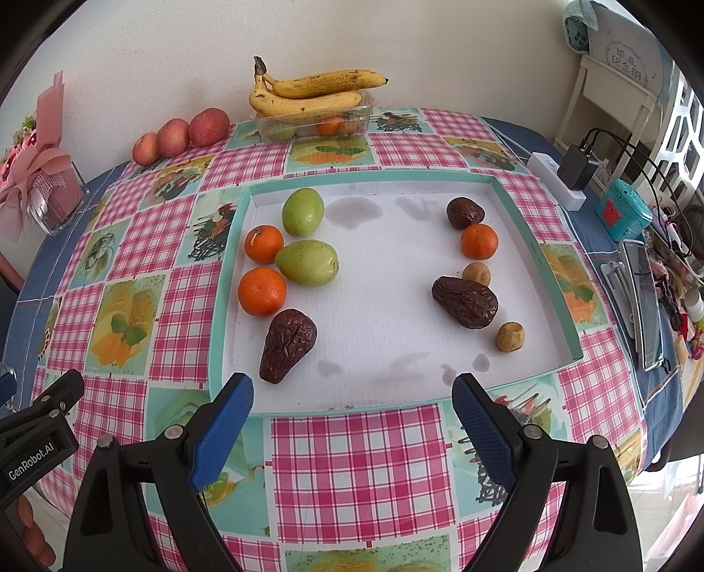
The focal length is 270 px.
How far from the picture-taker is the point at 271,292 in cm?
19.4

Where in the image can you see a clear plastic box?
(315, 121)

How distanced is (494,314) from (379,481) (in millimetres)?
145

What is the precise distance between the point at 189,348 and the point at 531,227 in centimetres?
39.4

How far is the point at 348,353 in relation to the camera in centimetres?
19.9

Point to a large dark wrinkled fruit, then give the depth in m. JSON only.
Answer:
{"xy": [464, 302], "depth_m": 0.188}

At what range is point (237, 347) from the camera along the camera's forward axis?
20.2cm

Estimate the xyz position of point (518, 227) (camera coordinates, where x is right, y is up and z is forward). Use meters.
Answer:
(0.180, 0.080, 0.242)

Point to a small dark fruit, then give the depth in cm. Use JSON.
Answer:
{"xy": [464, 212], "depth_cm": 23.5}

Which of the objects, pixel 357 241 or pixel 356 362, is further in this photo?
pixel 357 241

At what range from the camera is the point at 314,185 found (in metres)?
0.271

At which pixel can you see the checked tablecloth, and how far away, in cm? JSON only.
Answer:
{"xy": [361, 462], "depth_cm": 16.1}

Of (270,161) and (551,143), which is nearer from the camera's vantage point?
(270,161)

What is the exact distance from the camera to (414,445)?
6.54 inches

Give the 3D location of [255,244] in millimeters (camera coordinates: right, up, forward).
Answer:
(-81, 50, 218)

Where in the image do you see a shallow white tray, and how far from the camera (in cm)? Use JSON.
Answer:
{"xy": [396, 293], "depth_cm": 22.3}

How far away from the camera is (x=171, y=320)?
0.217 meters

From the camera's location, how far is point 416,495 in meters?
0.147

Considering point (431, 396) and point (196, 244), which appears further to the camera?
point (196, 244)

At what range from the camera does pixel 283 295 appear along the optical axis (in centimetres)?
20.4

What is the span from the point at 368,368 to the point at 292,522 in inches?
5.06

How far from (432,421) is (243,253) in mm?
219
